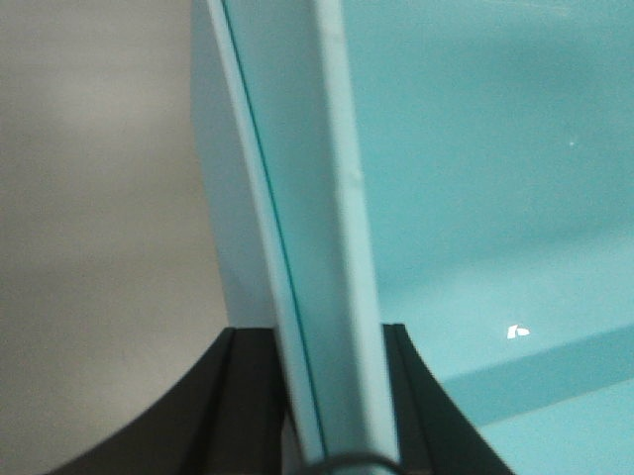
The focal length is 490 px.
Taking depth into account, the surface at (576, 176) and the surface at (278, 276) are 18.7 cm apart.
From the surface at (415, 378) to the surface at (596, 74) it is 22.1 cm.
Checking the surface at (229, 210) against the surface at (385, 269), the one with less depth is the surface at (229, 210).
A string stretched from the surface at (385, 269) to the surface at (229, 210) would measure 9.8 cm.
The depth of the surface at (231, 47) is 11.7 cm.
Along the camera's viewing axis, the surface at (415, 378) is 8.3 cm out.
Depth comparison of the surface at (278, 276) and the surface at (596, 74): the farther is the surface at (596, 74).
